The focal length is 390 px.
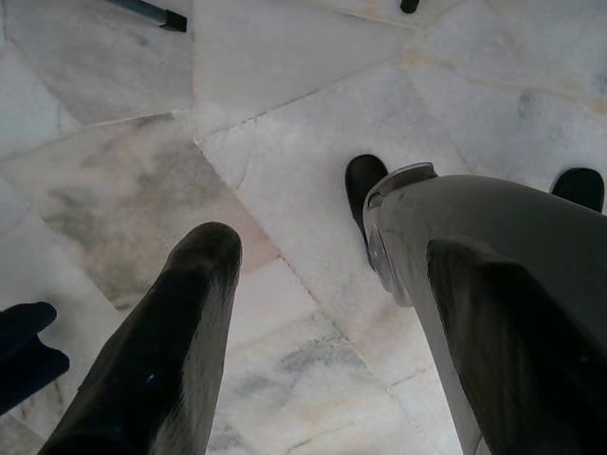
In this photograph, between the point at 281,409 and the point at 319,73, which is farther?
the point at 281,409

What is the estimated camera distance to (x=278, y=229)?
633mm

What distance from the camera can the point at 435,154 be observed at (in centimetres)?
59.4

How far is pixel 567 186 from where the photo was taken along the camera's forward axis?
581 millimetres

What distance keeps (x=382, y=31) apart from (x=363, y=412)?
2.080ft

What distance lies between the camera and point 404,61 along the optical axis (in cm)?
57.3

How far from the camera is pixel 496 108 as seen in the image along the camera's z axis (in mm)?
576

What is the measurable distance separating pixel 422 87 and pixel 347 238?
0.258 metres

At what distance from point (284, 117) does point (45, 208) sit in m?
0.443

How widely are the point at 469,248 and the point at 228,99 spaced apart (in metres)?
0.577

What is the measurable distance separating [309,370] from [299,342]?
0.181 feet

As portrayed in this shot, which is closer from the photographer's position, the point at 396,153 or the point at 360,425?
the point at 396,153

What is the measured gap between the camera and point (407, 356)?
25.82 inches

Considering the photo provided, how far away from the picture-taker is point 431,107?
1.911ft

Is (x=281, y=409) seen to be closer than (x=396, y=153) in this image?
No

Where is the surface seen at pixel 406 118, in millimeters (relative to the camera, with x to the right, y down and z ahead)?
(153, -166, 588)

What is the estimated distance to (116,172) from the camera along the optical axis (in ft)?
2.088

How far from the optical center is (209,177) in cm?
62.6

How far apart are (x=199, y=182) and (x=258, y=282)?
0.192 metres

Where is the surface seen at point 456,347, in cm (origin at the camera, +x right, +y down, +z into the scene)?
(3.5, 2.8, 9.0)

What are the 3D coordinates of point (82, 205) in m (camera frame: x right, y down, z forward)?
(-0.382, -0.037, 0.653)
